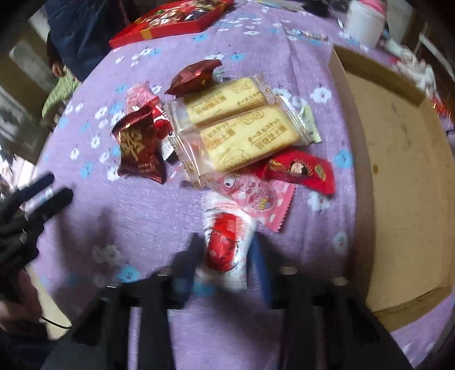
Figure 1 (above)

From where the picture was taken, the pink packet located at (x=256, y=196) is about 0.121 meters away.
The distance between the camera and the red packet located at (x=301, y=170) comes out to 0.116 meters.
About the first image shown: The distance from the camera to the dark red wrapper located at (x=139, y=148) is 0.132 meters.
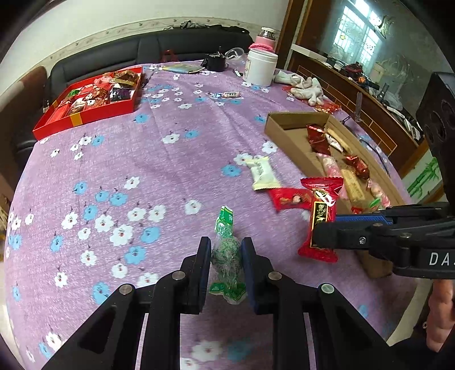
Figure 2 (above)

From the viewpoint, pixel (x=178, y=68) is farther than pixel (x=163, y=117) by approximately 0.143 meters.
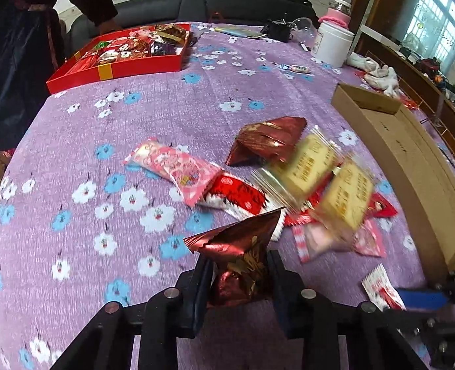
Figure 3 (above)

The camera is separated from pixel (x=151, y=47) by 0.303 meters.
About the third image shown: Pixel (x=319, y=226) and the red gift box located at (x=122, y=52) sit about 0.388 meters from each other.
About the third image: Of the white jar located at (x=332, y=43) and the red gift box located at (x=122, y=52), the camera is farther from the white jar.
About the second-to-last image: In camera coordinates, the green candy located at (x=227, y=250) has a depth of 0.111 meters.
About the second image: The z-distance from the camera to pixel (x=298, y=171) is 0.231 meters.
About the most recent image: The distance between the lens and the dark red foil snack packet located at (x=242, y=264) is 0.086 meters.
